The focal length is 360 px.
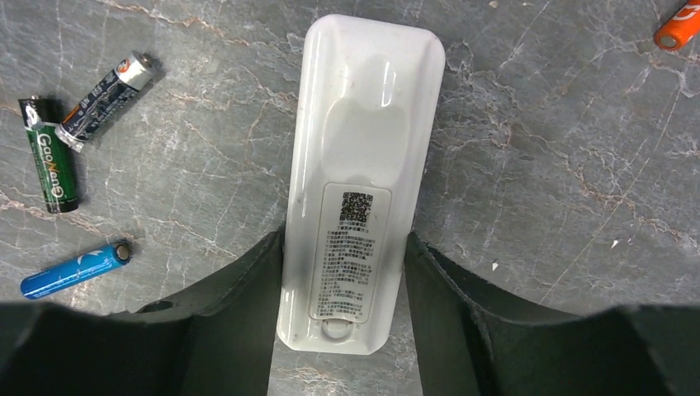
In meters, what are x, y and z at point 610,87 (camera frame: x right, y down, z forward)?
(0.106, -0.045, 0.143)

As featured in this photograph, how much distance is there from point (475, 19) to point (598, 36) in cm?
5.0

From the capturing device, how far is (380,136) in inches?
4.75

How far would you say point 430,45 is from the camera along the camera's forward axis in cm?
11.5

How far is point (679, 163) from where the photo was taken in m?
0.15

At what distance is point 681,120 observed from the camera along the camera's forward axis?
14.9cm

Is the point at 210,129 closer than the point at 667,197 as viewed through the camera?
Yes

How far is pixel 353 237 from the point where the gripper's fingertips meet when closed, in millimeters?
19

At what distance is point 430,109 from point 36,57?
142 mm

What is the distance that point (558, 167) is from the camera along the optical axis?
152 millimetres

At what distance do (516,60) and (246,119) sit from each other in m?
0.11

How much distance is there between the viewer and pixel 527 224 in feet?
0.52

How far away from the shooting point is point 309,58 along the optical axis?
0.12 m

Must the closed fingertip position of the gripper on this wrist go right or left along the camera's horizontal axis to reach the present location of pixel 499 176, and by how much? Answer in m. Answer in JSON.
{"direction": "right", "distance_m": 0.066}

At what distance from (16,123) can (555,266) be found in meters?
0.23

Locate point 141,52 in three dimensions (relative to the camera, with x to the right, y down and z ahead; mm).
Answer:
(-75, -53, 129)

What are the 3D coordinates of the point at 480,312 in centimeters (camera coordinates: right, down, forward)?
(2.6, 2.2, 6.9)

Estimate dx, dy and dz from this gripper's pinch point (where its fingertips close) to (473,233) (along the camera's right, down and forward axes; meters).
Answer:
(0.057, -0.001, 0.009)

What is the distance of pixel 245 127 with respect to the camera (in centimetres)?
13.9

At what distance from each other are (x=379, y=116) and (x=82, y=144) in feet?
0.36

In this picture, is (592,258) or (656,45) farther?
(592,258)

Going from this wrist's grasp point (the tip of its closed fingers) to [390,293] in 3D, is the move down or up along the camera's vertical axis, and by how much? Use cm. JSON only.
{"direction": "down", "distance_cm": 2.1}

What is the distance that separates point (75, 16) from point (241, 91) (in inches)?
2.40

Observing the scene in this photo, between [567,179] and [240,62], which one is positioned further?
[567,179]

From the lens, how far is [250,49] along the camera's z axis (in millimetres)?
131
